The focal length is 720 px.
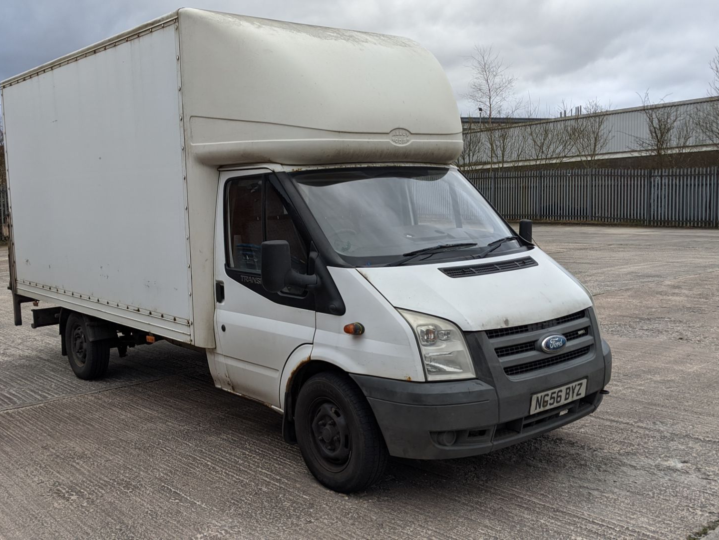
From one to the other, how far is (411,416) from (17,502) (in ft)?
8.18

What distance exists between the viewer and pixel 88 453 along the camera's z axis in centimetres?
522

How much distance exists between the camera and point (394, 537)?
12.4 feet

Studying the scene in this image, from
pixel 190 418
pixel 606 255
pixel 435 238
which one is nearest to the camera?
pixel 435 238

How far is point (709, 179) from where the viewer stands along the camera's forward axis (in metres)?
24.6

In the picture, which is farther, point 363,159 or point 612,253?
point 612,253

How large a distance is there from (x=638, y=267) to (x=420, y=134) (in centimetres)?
1065

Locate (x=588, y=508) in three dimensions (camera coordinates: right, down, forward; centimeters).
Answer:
(128, 133, 404)

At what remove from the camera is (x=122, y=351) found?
24.8 ft

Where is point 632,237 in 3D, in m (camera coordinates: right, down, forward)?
(8.18, -0.97, 21.76)

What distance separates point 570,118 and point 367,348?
3091 cm

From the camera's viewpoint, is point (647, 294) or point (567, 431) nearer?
point (567, 431)

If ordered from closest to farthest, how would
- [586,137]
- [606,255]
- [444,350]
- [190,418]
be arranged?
[444,350]
[190,418]
[606,255]
[586,137]

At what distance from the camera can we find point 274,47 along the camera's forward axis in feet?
16.0

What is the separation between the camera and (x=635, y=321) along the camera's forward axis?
9.22m

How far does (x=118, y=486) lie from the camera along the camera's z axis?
15.0 feet

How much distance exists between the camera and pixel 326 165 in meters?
4.85

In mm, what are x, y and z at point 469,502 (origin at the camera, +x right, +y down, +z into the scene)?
(637, 1351, 4205)

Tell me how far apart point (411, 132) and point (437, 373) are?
1.94m

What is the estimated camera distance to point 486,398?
390 cm

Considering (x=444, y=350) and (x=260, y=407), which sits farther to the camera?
(x=260, y=407)

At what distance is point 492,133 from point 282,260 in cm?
2857

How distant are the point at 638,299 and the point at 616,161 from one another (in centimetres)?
2327
